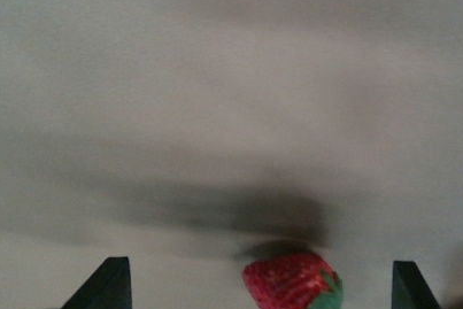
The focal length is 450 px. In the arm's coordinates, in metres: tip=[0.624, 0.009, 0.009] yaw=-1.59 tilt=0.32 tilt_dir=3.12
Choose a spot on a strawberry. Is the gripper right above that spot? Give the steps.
Strawberry: pixel (293, 287)
Spot straight below the gripper: (266, 252)
Offset right in the image: about 0.010 m
Offset up in the image: about -0.005 m
Image right, in the arm's axes = (cos(yaw), sin(yaw)) = (cos(-1.59), sin(-1.59)) = (-0.019, -1.000)
Image up, in the arm's axes = (-sin(yaw), cos(yaw)) = (1.000, -0.019)
Move = offset right * image right + offset up * image up = 0.010 * (-0.019, -1.000) + (-0.005) * (1.000, -0.019) = (-0.005, -0.010) m
Goal = tip + move = (0.624, 0.009) + (-0.005, -0.010) = (0.619, -0.001) m
Length of the move = sqrt((-0.005)^2 + (-0.010)^2) = 0.011 m
Lined up (within 0.02 m)? 0.011 < 0.02, so yes
